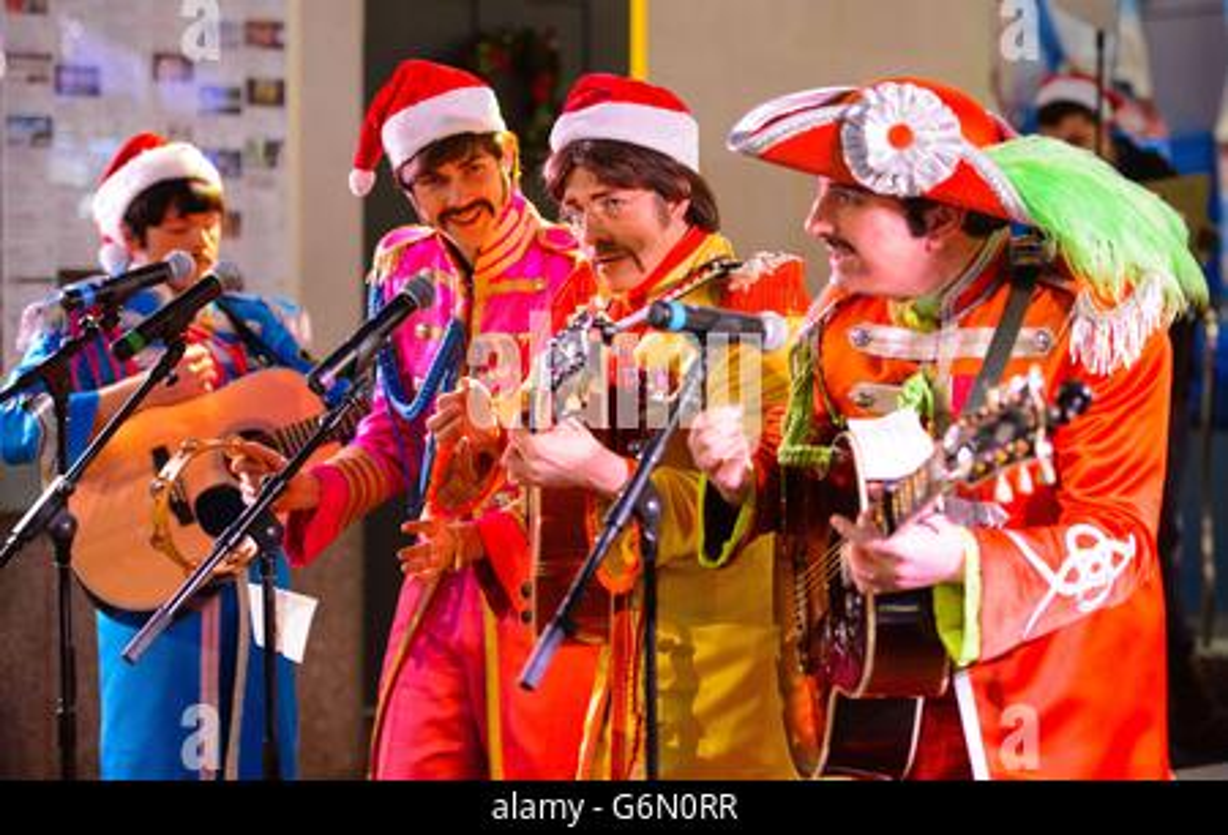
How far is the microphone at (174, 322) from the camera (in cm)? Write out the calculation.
Edges: (118, 359), (222, 283)
Physical size parallel to the image plane ~ 19.6 cm
Size in pixels = sqrt((222 - 118)**2 + (359 - 283)**2) = 129 px
Focal length ~ 4380 px
Depth = focal length * physical size / size in pixels = 4380 * 19.6 / 129 = 665.5 cm
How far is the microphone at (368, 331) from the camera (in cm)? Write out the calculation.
Edges: (313, 389), (432, 279)
Physical size parallel to the image plane ~ 22.2 cm
Size in pixels = sqrt((432 - 313)**2 + (389 - 279)**2) = 162 px
Depth = focal length * physical size / size in pixels = 4380 * 22.2 / 162 = 600.2 cm
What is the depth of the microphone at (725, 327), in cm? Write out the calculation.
Edges: (646, 315), (788, 333)
Physical size parallel to the image plane ~ 17.6 cm
Size in pixels = sqrt((788 - 646)**2 + (333 - 315)**2) = 143 px
Depth = focal length * physical size / size in pixels = 4380 * 17.6 / 143 = 539.1 cm
